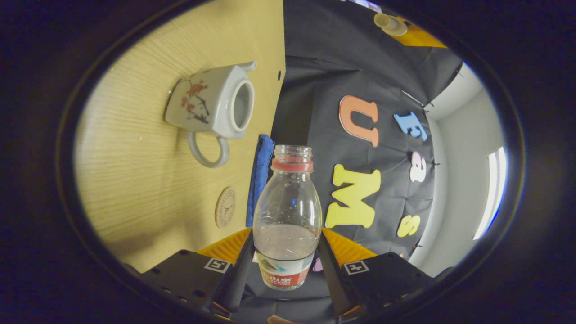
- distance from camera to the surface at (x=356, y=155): 74.2 cm
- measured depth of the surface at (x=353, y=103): 77.7 cm
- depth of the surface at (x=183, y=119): 7.5 cm
